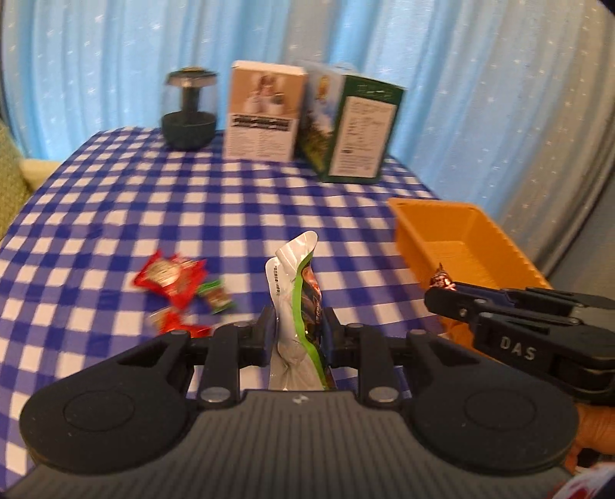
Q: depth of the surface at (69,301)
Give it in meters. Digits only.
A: 0.232
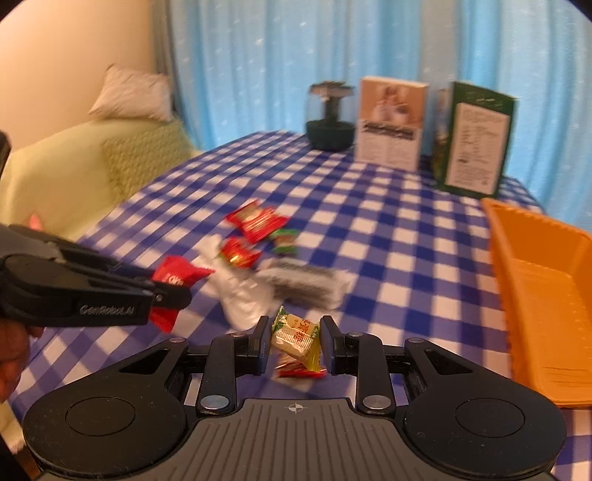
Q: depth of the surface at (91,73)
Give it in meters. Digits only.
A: 0.942
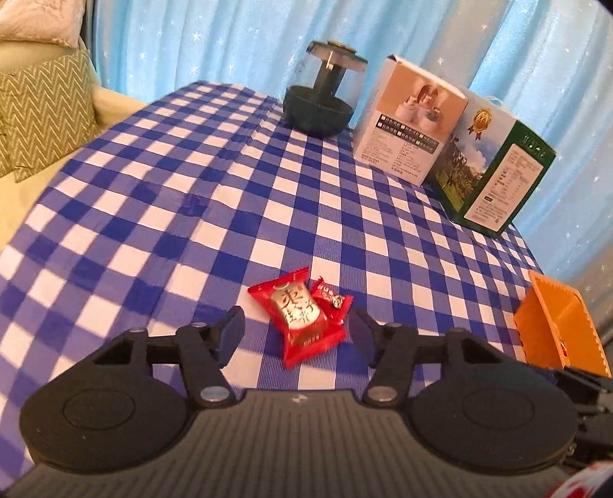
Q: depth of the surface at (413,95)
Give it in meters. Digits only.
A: 0.373
